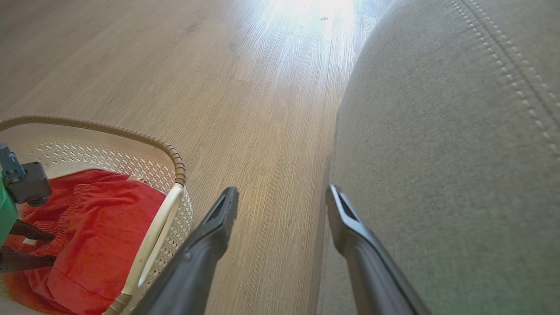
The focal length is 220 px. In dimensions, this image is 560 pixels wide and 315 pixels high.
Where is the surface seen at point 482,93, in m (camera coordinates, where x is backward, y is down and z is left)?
(-0.108, -0.033, -0.105)

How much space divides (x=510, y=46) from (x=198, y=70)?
64.4cm

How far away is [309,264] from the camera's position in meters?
0.36

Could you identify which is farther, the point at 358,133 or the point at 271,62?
the point at 271,62

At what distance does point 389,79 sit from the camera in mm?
203

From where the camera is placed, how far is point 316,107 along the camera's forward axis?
1.871 ft

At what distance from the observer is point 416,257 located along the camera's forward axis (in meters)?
0.11

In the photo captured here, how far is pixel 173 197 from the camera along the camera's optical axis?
23.0 cm

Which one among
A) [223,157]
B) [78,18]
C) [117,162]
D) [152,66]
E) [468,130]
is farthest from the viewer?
[78,18]

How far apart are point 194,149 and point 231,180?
0.363ft

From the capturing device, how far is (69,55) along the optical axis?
0.62m

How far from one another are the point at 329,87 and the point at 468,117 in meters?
0.54

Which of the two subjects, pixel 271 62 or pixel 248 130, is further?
pixel 271 62

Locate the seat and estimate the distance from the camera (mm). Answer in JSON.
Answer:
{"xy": [437, 153], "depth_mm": 119}

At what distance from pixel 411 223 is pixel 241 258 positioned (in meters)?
0.30

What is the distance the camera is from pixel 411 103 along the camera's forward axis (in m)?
0.16

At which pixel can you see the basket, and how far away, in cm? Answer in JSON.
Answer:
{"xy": [177, 170], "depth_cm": 24.9}

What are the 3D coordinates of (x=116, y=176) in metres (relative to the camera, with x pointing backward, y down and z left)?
(-0.315, 0.030, 0.243)

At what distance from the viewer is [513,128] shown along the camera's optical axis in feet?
0.29
